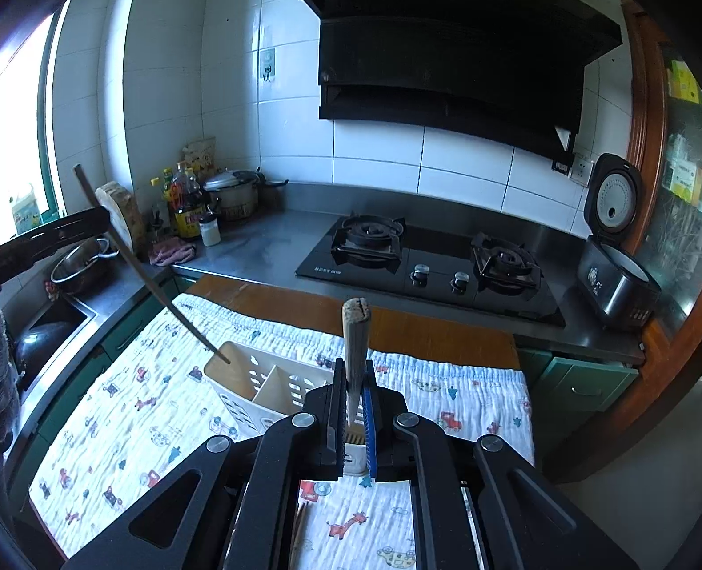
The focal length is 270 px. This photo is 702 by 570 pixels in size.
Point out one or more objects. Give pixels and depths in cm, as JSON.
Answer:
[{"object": "printed cloth", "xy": [462, 397], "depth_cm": 39.5}]

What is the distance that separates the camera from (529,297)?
662mm

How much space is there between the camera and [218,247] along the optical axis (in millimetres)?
832

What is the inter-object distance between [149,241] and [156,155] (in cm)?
37.3

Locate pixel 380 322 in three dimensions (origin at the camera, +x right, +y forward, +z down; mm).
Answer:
(60, 553, 77)

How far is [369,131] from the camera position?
87.8 centimetres

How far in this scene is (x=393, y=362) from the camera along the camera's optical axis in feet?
1.49

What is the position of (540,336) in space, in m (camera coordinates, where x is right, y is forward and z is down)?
(0.458, 0.537, 0.119)

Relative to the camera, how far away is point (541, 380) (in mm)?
565

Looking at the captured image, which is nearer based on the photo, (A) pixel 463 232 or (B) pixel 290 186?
(A) pixel 463 232

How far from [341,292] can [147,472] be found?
55.4 cm

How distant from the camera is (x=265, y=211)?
109.8cm

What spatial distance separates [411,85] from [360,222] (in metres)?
0.49

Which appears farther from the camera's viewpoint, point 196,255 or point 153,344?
point 196,255

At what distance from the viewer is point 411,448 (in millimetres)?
66

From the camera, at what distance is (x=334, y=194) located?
40.53 inches

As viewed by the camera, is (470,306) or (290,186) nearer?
(470,306)

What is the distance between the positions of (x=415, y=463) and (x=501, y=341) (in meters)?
0.54
